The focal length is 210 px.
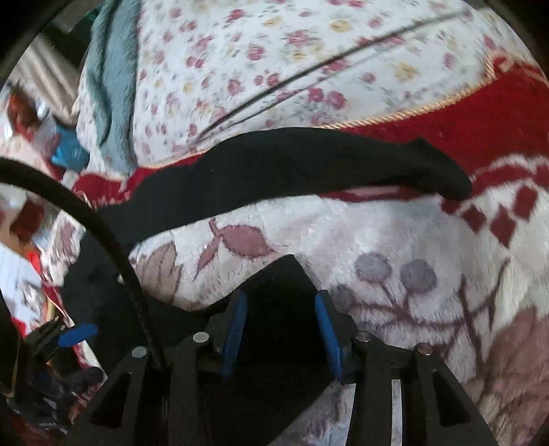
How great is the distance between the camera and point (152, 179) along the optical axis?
0.865 feet

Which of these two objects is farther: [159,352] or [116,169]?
[116,169]

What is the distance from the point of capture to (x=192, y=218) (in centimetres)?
21.7

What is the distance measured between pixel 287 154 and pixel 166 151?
343mm

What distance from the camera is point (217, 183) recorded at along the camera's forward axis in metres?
0.22

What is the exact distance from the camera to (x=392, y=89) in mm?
165

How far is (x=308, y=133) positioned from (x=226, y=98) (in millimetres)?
182

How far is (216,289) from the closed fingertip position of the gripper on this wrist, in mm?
54

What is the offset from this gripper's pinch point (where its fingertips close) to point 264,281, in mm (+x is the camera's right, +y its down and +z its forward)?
(-9, -11, 10)

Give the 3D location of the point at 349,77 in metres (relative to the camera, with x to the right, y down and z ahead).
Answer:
(0.085, -0.192, 0.178)

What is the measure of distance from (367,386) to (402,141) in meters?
0.23

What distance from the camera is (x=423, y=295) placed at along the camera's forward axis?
0.10 metres

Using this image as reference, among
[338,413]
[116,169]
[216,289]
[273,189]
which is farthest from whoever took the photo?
[116,169]

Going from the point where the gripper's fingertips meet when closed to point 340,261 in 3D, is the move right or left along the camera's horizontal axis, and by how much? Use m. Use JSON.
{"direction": "right", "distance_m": 0.041}

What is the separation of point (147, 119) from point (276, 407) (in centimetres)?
52.8

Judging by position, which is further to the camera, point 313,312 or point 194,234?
point 194,234

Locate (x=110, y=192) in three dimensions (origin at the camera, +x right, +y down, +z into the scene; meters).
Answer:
(-0.561, -0.174, 0.540)

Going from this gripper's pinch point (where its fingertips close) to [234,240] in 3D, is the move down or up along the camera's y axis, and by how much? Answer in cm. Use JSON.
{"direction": "up", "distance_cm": 3.9}

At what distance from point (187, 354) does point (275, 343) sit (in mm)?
63

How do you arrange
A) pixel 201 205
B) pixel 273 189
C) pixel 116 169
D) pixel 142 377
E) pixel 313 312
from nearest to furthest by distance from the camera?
pixel 142 377
pixel 313 312
pixel 273 189
pixel 201 205
pixel 116 169

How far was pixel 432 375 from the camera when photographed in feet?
0.16

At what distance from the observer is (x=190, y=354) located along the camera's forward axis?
6.6cm

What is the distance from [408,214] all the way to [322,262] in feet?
0.26

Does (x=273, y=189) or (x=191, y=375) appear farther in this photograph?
(x=273, y=189)

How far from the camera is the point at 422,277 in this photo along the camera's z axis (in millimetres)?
111

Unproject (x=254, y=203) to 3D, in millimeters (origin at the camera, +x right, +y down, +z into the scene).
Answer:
(-20, -37, 195)

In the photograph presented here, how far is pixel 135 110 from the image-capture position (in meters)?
0.34
